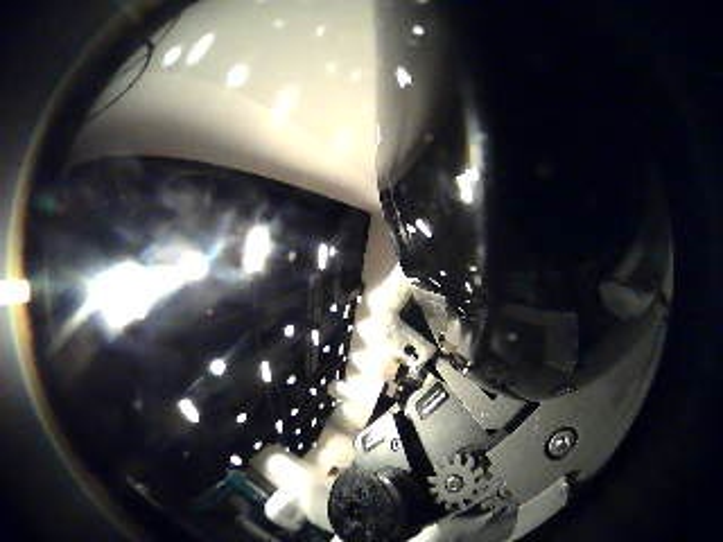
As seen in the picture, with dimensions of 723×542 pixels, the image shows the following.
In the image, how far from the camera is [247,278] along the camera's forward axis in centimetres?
267.2

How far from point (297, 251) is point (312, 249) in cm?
47.2

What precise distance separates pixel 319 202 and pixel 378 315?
382.2 centimetres

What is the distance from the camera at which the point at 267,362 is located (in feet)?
10.01

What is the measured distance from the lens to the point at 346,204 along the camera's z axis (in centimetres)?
473.7

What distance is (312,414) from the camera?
4.85m

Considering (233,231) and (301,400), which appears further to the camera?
(301,400)

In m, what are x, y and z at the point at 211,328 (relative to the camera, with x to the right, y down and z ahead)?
(-2.476, 1.016, 2.145)

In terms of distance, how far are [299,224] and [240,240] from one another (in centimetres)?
132.1

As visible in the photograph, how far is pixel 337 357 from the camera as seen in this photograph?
5.64 metres

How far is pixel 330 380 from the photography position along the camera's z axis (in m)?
5.65

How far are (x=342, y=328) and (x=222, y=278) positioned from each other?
412.2cm

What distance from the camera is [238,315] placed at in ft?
8.48

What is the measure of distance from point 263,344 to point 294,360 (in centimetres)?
121.7

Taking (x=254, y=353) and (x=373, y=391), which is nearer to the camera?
(x=254, y=353)

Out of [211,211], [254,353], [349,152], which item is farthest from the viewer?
[254,353]

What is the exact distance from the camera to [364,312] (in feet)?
18.85

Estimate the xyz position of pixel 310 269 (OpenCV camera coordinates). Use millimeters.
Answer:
(-1196, 55, 4022)

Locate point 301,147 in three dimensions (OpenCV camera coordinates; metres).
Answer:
(-0.569, -1.165, 1.389)

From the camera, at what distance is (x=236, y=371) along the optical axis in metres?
2.54

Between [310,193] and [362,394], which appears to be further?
[362,394]

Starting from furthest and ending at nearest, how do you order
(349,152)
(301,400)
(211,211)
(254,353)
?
(301,400), (254,353), (211,211), (349,152)

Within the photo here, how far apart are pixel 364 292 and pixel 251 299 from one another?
3.76 m
